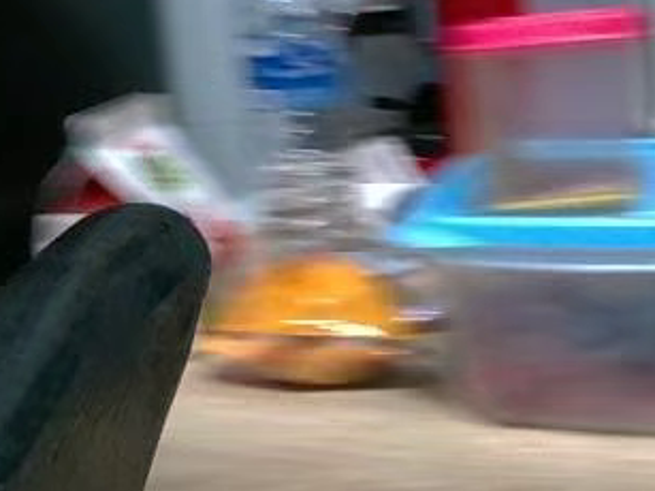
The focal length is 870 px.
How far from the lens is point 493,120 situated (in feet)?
0.895

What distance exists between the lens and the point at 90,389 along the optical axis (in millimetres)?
72

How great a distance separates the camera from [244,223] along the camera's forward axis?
436 mm

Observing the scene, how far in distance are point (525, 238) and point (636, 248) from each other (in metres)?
0.033

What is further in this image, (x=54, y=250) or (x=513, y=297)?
(x=513, y=297)

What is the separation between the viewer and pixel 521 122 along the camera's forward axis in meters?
0.268

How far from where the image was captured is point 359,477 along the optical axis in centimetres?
30.1

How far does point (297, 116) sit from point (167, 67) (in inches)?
17.30

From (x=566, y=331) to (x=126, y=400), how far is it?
8.43 inches

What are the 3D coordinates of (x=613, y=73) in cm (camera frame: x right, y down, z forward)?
(8.8, -5.2, 25.4)

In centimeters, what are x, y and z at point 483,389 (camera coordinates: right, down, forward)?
(5.4, 4.9, 29.8)

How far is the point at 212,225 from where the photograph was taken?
1.342 feet

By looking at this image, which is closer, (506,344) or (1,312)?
(1,312)

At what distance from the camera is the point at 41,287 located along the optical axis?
7.5cm

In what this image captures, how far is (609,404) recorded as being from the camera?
0.278 metres

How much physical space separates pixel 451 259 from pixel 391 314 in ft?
0.221

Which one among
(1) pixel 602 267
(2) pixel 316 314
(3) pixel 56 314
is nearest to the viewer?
(3) pixel 56 314

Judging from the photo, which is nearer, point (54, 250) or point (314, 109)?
point (54, 250)

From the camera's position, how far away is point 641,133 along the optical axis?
0.853 feet

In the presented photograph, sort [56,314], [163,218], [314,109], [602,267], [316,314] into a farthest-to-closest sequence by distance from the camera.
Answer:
[314,109], [316,314], [602,267], [163,218], [56,314]

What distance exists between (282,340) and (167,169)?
4.32 inches

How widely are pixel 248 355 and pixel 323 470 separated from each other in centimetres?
5.7

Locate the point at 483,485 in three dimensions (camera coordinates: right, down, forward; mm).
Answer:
(51, 77, 283)
